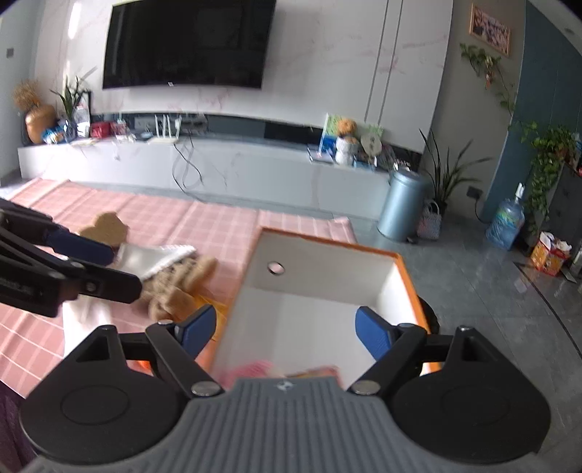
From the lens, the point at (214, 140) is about 1630 mm away.
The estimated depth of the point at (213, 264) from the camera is 354 mm.
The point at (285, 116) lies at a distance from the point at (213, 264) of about 1507 mm.
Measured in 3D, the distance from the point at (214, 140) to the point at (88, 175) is 973 mm.
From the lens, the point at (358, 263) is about 391 mm away.
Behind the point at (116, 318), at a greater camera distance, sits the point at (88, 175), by 1206 mm.
